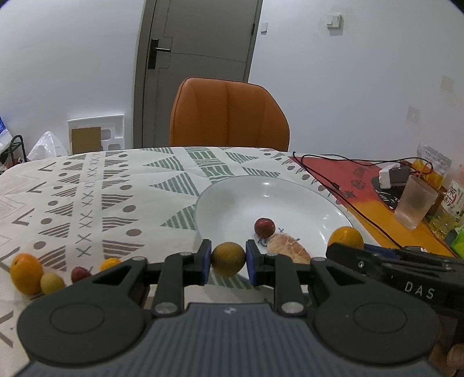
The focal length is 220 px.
Is the red fruit seen at (264, 227) narrow enough to fit between fingers with a 0.059 m opening? -> yes
What is the camera-frame offset (left/right, up/down, forward/back) of the yellow-green fruit seen at (228, 257) relative to the plate seen at (229, 207)? I need it in m. -> 0.001 m to the left, then 0.020 m down, then 0.161 m back
compared to the red fruit seen at (264, 227), is the yellow-green fruit seen at (228, 257) closer to or farther from the camera? -> closer
